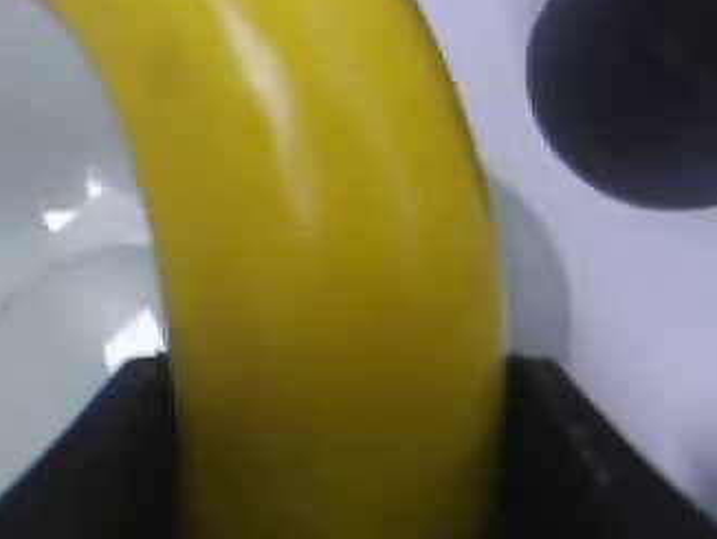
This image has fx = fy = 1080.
[request] Depth of point 515,498 from the viewer, in meters? No need to be exact.
[reply] It's 0.11 m away.
[request] what is distance of point 425,377 to the camera
(in meters) No need to be exact.
[reply] Somewhere near 0.10 m.
[request] Depth estimate for point 445,346, please. (in meters) No need to be exact.
[reply] Looks like 0.10 m.
[request] If I'm looking through this camera, how far away is point 335,441, in meters? No need to be exact.
[reply] Its depth is about 0.10 m.
